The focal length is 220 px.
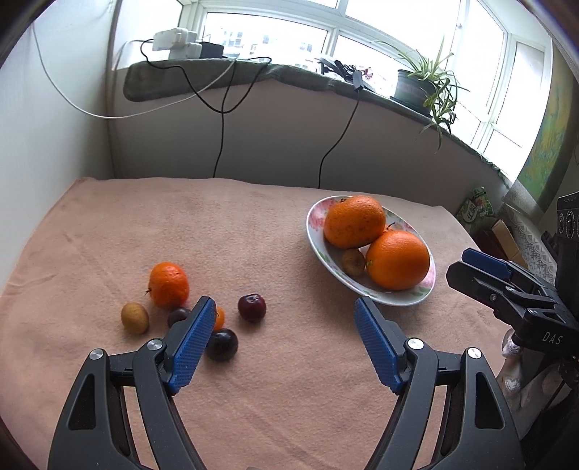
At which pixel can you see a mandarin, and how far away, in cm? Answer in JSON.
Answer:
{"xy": [169, 285], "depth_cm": 15.4}

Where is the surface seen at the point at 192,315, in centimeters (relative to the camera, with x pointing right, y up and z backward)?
(-4.3, -3.5, -9.2)

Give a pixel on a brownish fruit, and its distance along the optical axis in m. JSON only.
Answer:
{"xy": [354, 261], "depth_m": 0.224}

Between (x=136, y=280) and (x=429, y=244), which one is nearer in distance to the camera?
(x=136, y=280)

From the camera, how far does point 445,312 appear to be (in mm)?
222

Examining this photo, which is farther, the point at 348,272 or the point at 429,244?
the point at 429,244

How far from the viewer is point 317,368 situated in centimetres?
15.7

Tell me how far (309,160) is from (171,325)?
0.434 metres

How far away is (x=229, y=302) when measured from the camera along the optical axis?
0.625 feet

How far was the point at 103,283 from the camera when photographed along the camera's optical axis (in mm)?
162

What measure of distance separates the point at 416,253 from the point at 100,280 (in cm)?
32.0

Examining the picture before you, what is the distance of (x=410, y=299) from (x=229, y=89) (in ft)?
1.444

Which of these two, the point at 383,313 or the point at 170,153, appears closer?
the point at 383,313

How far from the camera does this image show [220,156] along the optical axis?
0.428m

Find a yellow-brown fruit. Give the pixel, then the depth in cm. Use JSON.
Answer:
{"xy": [135, 317], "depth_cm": 13.7}

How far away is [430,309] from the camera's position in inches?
8.80

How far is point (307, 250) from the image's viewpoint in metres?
0.257

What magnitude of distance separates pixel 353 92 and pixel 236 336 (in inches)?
18.97

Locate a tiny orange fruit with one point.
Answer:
(219, 318)

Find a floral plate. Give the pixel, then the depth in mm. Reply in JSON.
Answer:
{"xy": [318, 250], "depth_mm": 220}

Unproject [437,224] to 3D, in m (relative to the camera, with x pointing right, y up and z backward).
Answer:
(0.322, 0.033, -0.390)

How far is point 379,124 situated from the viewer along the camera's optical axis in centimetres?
44.0
